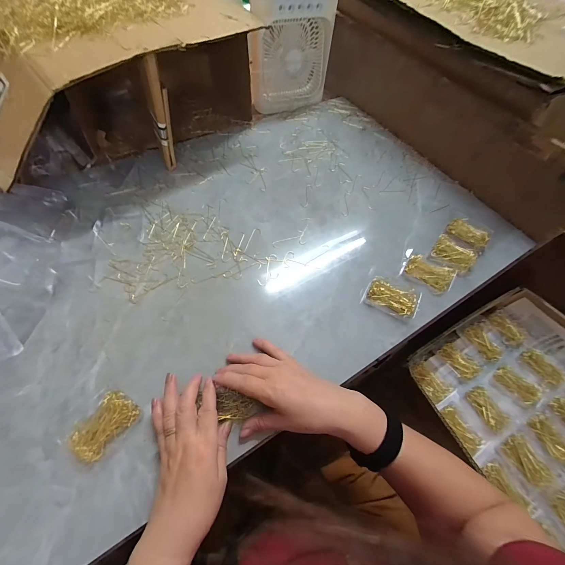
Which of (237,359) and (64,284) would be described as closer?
(237,359)

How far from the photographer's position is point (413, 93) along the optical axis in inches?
24.01

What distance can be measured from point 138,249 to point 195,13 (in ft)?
1.383

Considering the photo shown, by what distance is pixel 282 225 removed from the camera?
0.498 metres

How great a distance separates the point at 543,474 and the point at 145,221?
77.6 centimetres

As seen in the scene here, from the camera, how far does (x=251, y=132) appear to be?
645 millimetres

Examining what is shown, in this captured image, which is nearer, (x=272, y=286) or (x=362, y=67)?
(x=272, y=286)

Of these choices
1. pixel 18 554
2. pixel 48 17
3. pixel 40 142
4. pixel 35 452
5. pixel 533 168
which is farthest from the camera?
pixel 40 142

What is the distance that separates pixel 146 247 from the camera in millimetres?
455

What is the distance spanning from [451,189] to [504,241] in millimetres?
161

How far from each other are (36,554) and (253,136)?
74.2cm

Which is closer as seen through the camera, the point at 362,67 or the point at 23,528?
the point at 23,528

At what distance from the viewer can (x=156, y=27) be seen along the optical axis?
0.432 metres

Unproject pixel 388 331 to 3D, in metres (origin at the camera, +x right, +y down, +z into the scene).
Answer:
(0.160, 0.073, 0.403)

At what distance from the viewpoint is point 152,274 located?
1.416 feet

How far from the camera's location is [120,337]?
0.381m

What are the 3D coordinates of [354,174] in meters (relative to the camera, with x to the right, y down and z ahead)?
(0.157, -0.236, 0.583)

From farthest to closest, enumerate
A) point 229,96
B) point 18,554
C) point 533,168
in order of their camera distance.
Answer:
point 229,96, point 533,168, point 18,554

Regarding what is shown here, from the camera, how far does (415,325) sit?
1.328ft

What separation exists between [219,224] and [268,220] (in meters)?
0.089

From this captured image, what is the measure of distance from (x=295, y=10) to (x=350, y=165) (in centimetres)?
34.0

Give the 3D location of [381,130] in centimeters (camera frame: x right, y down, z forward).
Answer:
(25.6, -39.3, 69.1)

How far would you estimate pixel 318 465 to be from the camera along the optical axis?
1.471ft
